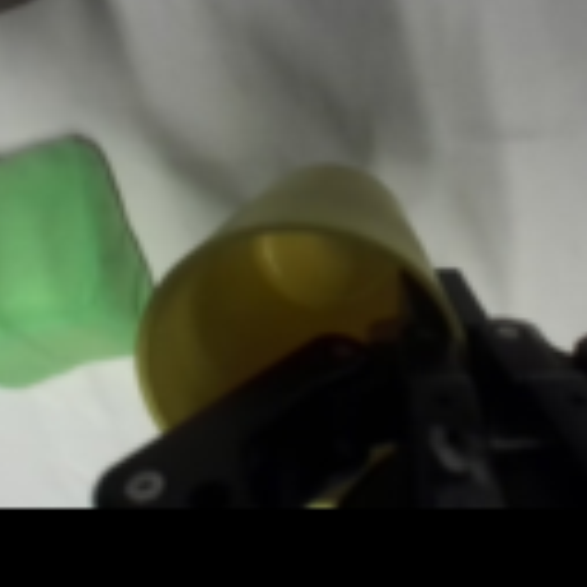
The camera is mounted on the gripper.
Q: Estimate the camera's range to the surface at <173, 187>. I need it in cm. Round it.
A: Around 24 centimetres.
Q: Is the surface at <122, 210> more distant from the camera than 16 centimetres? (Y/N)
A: Y.
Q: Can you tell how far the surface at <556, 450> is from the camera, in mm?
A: Around 86 millimetres.
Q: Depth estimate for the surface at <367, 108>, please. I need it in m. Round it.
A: Around 0.22 metres.
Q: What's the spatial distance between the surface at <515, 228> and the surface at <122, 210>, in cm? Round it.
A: Around 17 centimetres.
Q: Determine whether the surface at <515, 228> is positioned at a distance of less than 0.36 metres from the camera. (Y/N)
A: Y.
